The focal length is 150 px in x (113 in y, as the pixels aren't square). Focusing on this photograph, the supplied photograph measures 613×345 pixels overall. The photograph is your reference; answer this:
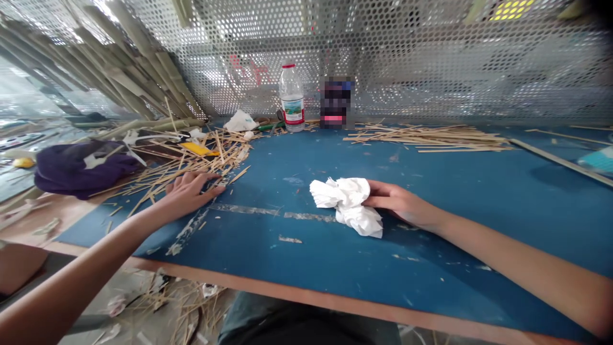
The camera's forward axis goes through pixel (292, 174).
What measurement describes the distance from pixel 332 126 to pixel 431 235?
41.8 centimetres

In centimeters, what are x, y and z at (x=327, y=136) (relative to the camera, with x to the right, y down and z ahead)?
(10.7, -15.4, 46.6)

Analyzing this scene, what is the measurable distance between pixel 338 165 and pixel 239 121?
0.402 meters

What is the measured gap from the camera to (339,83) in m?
0.473

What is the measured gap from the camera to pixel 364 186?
9.41 inches

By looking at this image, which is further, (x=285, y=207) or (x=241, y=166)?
(x=241, y=166)

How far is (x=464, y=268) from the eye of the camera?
0.201 m

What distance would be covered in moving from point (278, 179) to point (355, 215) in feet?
0.608

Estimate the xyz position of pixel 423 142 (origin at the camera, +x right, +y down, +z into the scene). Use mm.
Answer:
(354, -116, 411)

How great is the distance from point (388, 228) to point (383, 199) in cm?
7.7

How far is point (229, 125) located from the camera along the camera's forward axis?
1.725 feet

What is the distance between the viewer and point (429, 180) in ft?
1.049

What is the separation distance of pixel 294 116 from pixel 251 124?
0.556ft

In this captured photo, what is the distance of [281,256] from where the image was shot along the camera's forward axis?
22.5 centimetres

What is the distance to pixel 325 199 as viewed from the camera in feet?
0.867

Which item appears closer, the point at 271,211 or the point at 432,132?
the point at 271,211

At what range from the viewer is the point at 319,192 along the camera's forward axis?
0.903 feet

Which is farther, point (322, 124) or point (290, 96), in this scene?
point (322, 124)

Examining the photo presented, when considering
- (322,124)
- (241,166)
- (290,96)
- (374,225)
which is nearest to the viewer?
(374,225)

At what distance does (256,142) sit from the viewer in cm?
46.7

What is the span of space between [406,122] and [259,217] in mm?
589

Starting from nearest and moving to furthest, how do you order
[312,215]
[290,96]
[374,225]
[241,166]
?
[374,225]
[312,215]
[241,166]
[290,96]

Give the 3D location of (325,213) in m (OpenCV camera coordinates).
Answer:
(0.060, 0.093, 0.274)
